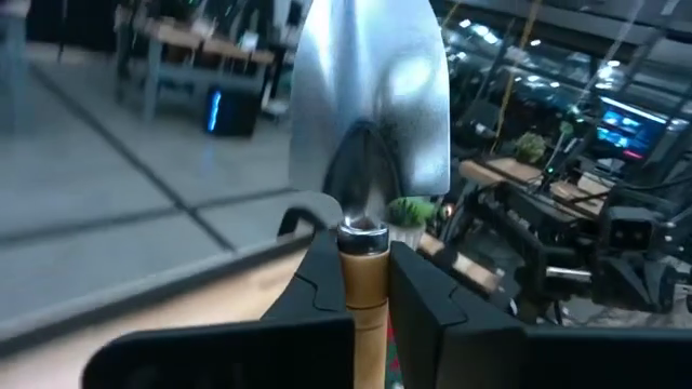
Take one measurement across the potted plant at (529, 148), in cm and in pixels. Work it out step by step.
Actual span ~ 22.3 cm
Edge pixels: (515, 148), (545, 148)
Span in the image = 545 - 515 = 30 px
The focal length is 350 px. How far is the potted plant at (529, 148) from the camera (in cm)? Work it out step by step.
Distance = focal length * actual span / span in the image = 350 * 22.3 / 30 = 260.2 cm
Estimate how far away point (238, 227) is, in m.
2.192
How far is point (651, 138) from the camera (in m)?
2.769
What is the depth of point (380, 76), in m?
0.094
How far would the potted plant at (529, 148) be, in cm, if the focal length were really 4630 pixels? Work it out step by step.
Distance = focal length * actual span / span in the image = 4630 * 22.3 / 30 = 3441.6 cm
